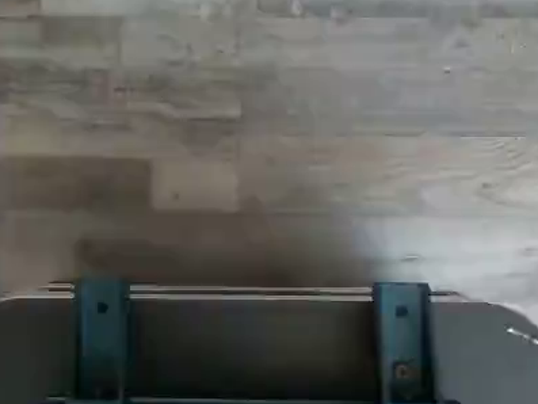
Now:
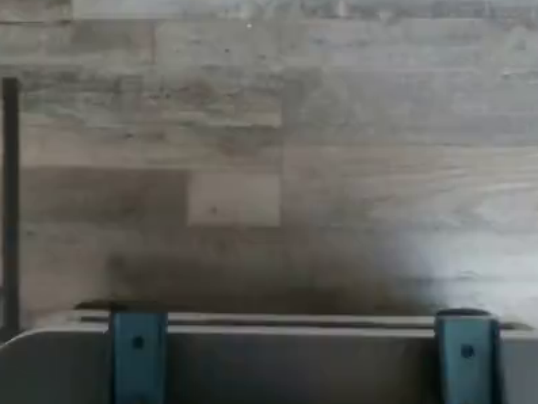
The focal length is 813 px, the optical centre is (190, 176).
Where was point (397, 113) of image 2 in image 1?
[348, 105]
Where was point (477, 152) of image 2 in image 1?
[421, 142]
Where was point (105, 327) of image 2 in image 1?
[71, 295]
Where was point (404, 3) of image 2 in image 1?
[354, 2]
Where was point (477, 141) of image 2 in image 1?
[421, 132]
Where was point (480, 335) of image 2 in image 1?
[413, 298]
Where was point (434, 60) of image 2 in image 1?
[381, 56]
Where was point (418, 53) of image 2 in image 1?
[366, 49]
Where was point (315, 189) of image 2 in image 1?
[271, 176]
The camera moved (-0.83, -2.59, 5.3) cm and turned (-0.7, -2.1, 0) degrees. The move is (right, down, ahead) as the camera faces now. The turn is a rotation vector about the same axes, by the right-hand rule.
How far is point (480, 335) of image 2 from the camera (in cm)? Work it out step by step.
In image 1: (413, 298)
Lens distortion: small
With the camera's turn undone = (413, 298) rotated by (0.7, 2.1, 0) degrees = (445, 289)
Shift in y = 289 - 335 = -46 px
Pixels from centre = 289 - 176 = 113 px
Depth = (focal length * move down - pixels from centre * move ahead) / shift = (813 * (-2.59) - 113 * 5.3) / (-46) = (-2105.67 - 598.9) / (-46) = -2704.57 / (-46) = 58.8 cm
